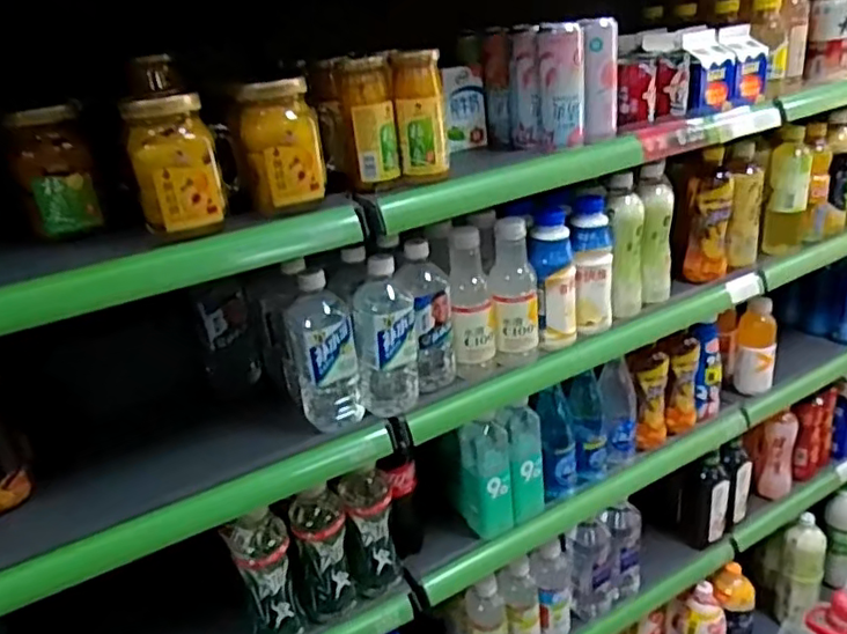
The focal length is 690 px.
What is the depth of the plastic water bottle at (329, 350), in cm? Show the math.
Opposite edges: (306, 269), (341, 430)
Real span ≈ 19.5 cm
Span in pixels = √((341 - 306)² + (430 - 269)²) = 165 px
Distance = focal length × real span / span in pixels = 690 × 19.5 / 165 = 81.5 cm
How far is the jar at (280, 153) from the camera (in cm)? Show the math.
Opposite edges: (268, 81), (289, 211)
Real span ≈ 13.4 cm
Span in pixels = √((289 - 268)² + (211 - 81)²) = 132 px
Distance = focal length × real span / span in pixels = 690 × 13.4 / 132 = 70.0 cm
